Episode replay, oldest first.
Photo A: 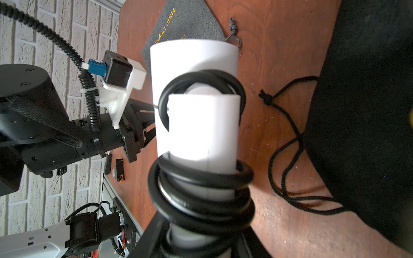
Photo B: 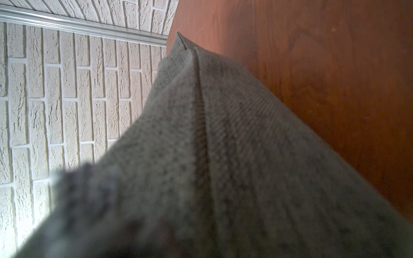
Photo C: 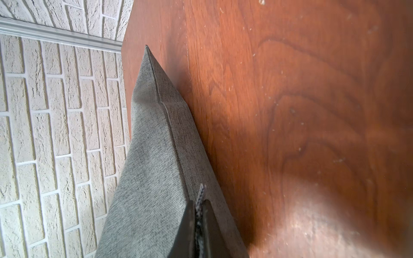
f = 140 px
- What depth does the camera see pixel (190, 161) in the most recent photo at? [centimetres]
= 13.8
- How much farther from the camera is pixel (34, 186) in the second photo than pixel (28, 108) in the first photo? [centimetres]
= 35.3
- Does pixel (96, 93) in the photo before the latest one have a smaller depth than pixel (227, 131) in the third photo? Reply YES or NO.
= NO
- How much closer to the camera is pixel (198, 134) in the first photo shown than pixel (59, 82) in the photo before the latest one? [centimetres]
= 46.8
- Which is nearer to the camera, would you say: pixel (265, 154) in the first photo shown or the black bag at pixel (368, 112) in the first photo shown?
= black bag at pixel (368, 112) in the first photo shown
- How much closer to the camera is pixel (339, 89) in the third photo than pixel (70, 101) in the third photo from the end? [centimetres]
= 52.2
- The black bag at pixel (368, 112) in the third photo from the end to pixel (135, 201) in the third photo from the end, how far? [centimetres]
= 49.6
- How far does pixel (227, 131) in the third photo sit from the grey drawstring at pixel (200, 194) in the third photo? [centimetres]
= 6.7
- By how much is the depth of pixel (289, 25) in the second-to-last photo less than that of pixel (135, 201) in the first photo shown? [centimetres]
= 31.8
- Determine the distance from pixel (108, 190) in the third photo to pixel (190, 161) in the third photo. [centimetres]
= 64.0
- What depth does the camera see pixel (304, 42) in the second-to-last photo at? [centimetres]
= 9.8
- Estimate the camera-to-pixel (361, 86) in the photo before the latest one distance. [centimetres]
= 7.4
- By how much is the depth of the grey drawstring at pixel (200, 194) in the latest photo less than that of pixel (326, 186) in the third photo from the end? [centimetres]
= 3.4
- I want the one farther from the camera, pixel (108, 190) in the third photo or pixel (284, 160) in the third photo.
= pixel (108, 190) in the third photo
